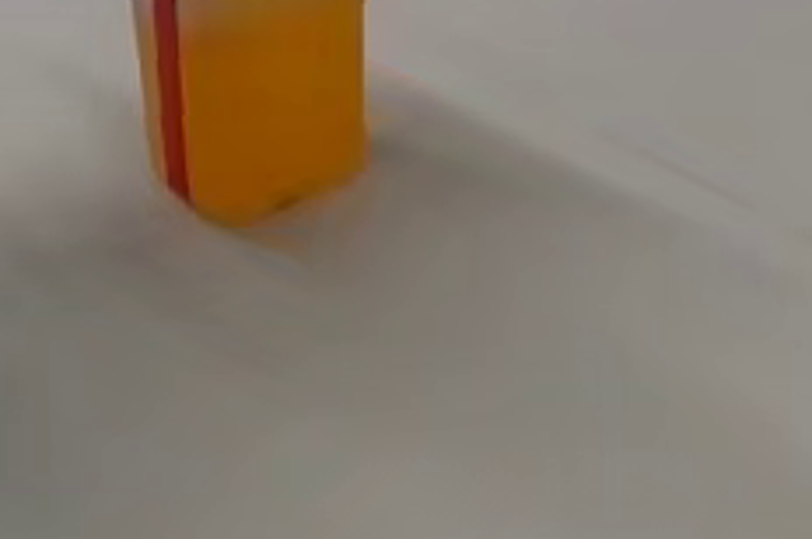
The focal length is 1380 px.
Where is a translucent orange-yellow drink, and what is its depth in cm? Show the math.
Location: (250, 47)
Endpoints: (146, 90), (363, 84)
Size in pixels = sqrt((363 - 146)^2 + (90 - 84)^2) = 217 px
Actual size: about 6.2 cm
Distance from the camera = focal length * actual size / size in pixels = 1380 * 6.2 / 217 = 39.4 cm
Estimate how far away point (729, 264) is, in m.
0.36
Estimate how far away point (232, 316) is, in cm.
34.6
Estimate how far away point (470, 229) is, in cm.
37.6
